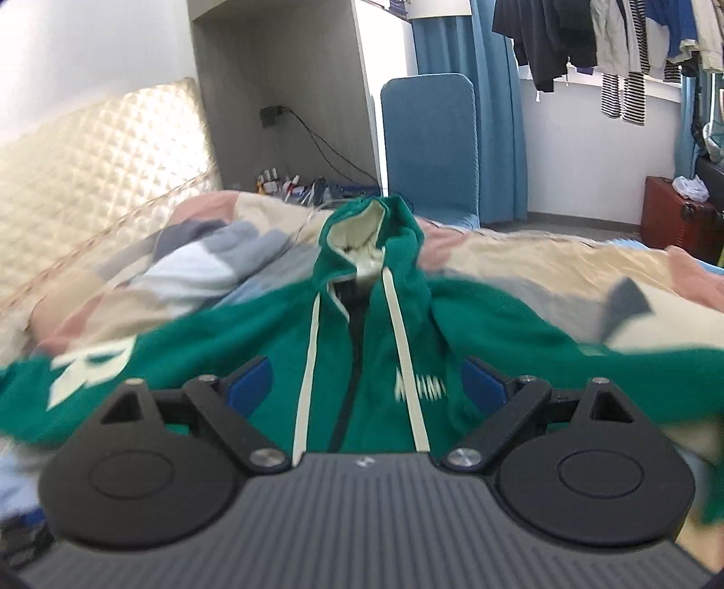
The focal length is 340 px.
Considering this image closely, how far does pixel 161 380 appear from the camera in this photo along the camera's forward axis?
1.095ft

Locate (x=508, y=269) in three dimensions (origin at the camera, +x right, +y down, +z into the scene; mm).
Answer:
(219, -29, 491)

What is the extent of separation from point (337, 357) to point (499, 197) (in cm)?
194.1

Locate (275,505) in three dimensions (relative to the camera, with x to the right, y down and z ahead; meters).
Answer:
(-0.015, 0.036, 0.046)

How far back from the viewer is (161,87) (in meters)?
0.827

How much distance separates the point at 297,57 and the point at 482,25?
1.172 meters

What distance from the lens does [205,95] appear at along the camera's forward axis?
1.067 m

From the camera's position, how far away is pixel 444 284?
46.0 centimetres

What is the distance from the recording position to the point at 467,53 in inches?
63.60

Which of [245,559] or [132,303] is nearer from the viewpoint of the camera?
[245,559]

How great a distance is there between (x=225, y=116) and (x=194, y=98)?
0.686 feet

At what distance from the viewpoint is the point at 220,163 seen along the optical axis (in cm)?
120.3

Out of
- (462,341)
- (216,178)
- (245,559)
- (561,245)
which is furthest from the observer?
(216,178)

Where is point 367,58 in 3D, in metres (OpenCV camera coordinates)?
(-0.001, -0.957, 1.166)

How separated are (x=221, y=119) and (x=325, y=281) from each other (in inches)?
44.22

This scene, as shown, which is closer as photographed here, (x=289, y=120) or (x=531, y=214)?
(x=289, y=120)

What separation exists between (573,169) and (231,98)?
2.051 metres

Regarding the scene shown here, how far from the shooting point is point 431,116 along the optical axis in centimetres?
115.5

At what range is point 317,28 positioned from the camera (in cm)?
111.0

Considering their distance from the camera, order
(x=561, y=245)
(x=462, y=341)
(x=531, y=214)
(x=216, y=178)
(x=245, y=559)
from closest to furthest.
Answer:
(x=245, y=559), (x=462, y=341), (x=561, y=245), (x=216, y=178), (x=531, y=214)

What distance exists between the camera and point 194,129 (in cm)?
100.8

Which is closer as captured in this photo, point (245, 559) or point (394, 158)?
point (245, 559)

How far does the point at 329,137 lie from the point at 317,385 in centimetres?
129.7
